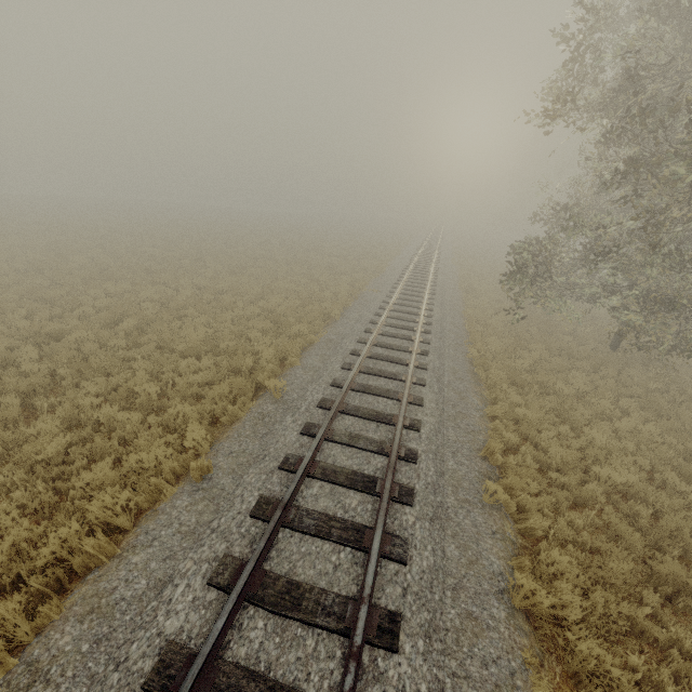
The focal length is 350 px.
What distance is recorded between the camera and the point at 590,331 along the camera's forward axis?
16.4 metres

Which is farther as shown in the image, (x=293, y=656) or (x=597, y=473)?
(x=597, y=473)

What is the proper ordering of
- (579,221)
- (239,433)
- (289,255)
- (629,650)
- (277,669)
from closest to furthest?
(277,669), (629,650), (239,433), (579,221), (289,255)

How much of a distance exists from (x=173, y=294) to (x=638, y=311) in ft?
61.5

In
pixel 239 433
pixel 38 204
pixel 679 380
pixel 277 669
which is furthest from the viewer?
pixel 38 204

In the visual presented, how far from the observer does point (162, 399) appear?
29.7 feet

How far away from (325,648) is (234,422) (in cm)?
515

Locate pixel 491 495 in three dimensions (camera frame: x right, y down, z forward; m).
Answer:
(2.79, 2.87, 6.63)

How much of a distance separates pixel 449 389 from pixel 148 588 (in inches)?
320

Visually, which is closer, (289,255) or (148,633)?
(148,633)

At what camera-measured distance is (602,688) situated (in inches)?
167

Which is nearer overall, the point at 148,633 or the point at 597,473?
the point at 148,633

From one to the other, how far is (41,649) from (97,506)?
1852 millimetres

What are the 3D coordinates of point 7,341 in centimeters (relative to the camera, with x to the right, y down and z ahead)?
(-967, -14, 987)

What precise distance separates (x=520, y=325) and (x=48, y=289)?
71.5 ft

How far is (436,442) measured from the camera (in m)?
7.67

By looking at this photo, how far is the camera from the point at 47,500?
18.9 ft

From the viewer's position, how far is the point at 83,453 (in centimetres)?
695

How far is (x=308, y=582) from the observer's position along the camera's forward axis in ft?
15.2

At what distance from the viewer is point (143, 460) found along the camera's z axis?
6.50 meters

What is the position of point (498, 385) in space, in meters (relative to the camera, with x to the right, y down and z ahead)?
(4.85, 1.25, 10.96)

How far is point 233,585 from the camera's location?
4445mm

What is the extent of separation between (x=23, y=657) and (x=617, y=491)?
1044 centimetres
